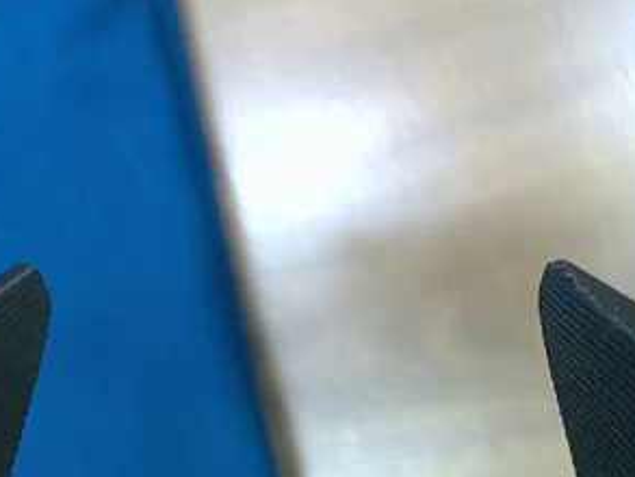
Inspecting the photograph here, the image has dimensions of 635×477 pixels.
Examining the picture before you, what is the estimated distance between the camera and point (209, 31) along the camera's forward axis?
249mm

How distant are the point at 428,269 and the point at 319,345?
39 mm

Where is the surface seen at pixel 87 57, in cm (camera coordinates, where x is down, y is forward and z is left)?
(-5.4, 25.1, 6.9)

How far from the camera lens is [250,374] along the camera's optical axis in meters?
0.248

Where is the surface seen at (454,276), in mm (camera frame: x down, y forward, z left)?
(10, 236, -38)

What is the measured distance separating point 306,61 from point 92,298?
0.094m

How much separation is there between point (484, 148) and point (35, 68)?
13.5cm

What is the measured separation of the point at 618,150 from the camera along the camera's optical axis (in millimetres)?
221

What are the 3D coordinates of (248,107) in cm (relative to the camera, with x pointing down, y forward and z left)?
(-3.9, 24.8, 2.0)

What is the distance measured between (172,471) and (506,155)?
5.10 inches

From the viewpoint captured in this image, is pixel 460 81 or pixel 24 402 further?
pixel 460 81

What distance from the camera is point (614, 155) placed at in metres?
0.222

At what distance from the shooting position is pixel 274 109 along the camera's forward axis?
0.246m

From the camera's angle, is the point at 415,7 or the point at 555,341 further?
the point at 415,7

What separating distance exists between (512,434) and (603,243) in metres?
0.058

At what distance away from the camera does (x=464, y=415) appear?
23.9cm

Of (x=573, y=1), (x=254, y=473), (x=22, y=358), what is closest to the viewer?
(x=22, y=358)

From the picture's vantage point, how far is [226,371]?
0.803 feet

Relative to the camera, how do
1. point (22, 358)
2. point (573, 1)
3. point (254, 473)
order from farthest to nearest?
point (254, 473) → point (573, 1) → point (22, 358)

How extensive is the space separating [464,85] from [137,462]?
0.466 feet

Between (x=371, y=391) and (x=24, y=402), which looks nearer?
(x=24, y=402)

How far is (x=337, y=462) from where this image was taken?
9.87 inches

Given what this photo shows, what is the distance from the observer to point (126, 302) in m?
0.250
